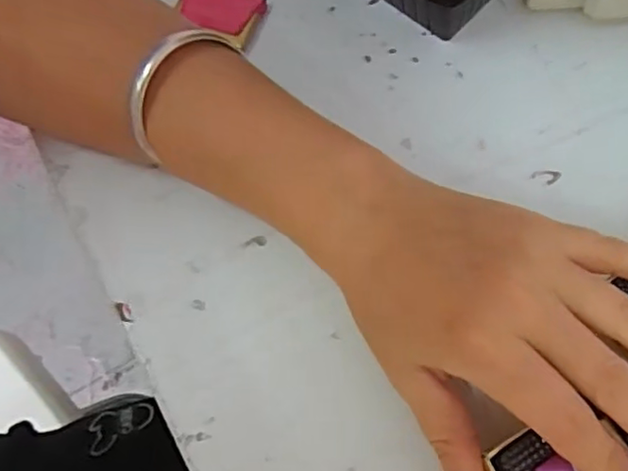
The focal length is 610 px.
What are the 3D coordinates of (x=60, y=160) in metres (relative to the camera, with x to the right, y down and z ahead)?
(-0.106, -0.033, 0.295)

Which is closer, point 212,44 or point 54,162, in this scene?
point 212,44

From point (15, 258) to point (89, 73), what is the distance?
0.947 m

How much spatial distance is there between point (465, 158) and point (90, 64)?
155 mm

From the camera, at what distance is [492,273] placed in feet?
0.627

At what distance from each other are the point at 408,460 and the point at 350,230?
0.088 m

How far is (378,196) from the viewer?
0.723ft

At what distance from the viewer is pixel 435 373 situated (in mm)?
210

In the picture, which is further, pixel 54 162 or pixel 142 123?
pixel 54 162

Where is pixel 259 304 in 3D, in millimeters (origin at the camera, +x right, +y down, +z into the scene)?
(-20, 28, 260)

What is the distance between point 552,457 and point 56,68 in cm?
23.0

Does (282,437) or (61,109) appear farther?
(61,109)

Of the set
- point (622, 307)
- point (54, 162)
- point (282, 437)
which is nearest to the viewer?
point (622, 307)

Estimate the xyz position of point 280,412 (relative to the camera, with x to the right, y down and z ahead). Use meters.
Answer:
(-0.010, 0.067, 0.244)

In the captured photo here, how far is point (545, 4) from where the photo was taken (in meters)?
0.277

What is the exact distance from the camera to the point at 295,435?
24.1cm

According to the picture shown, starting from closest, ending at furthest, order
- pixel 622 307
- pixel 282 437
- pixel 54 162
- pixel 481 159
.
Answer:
pixel 622 307
pixel 282 437
pixel 481 159
pixel 54 162

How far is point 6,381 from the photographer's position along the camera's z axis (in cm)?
58.5

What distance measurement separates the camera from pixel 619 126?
0.259 metres

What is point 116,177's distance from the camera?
0.287m

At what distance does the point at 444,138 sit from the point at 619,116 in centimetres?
8.4

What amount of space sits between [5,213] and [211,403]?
1005mm

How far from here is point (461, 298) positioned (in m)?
0.189
